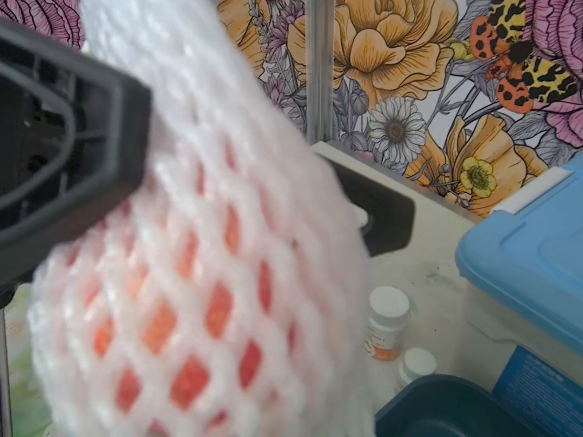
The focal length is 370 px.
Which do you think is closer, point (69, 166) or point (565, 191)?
point (69, 166)

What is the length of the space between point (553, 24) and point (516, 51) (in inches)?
1.80

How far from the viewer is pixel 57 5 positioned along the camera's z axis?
48.2 cm

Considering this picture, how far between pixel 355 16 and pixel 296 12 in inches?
4.26

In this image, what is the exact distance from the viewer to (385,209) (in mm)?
129

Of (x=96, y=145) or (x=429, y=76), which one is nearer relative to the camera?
(x=96, y=145)

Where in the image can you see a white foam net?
(200,293)

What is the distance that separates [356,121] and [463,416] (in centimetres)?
56.6

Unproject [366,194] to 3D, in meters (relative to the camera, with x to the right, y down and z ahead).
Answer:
(0.024, -0.007, 0.133)

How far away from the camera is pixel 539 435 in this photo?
334 mm

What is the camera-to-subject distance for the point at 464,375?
1.353ft

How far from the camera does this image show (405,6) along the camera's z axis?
2.073 ft

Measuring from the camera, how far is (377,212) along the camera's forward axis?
13.1 cm

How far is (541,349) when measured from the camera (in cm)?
32.0

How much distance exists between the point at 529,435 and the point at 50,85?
1.362ft

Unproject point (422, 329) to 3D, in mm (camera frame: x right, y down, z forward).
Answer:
(158, 131, 484)

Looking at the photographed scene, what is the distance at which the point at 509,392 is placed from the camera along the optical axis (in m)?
0.370

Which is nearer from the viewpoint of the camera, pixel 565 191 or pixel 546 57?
pixel 565 191
